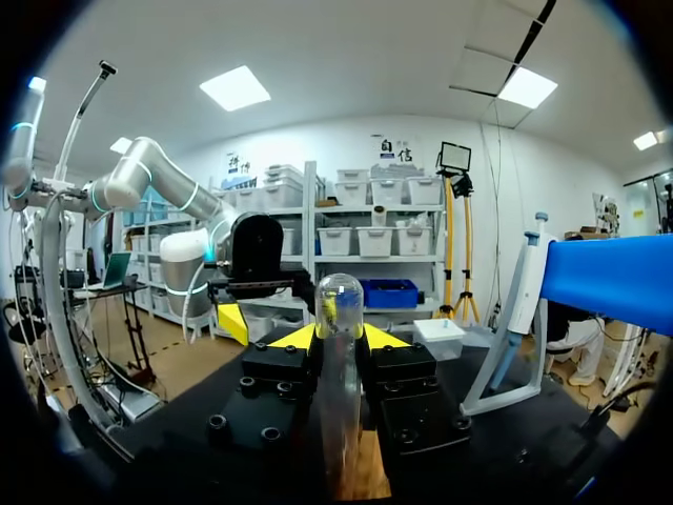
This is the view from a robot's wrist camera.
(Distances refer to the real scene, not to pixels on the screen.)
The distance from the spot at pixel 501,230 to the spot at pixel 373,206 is 1.6m.
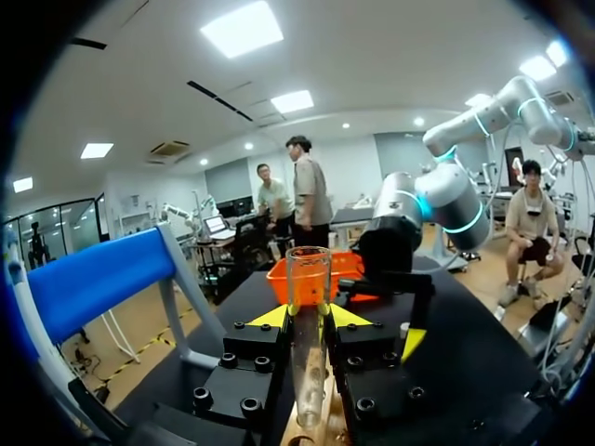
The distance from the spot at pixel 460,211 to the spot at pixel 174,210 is 2.9m.
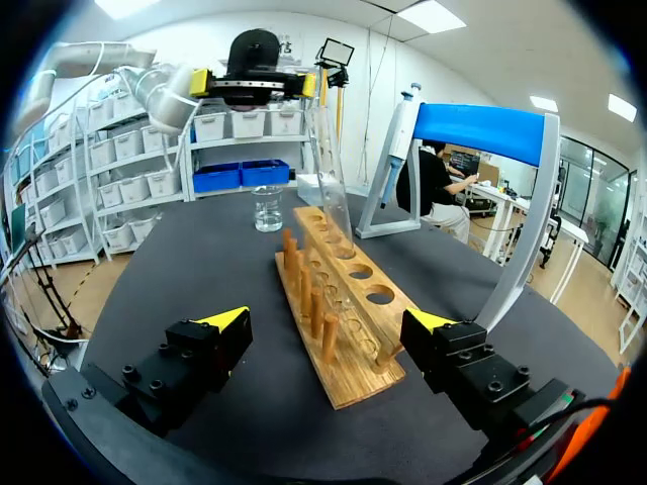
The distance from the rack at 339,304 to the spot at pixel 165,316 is 0.2m.
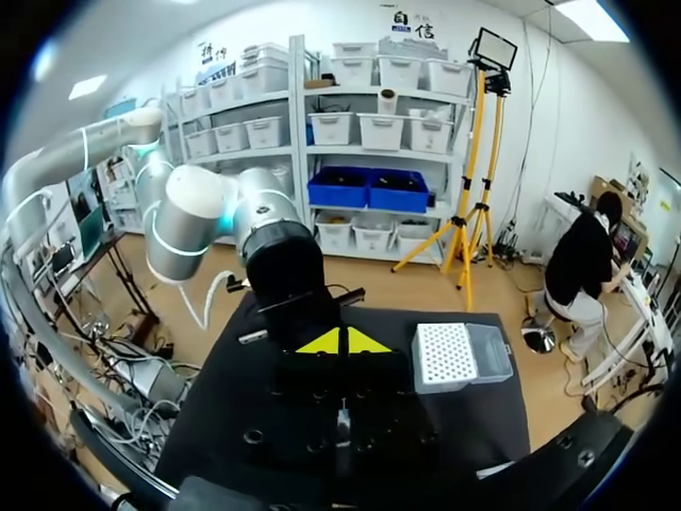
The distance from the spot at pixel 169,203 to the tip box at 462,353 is 0.5m.
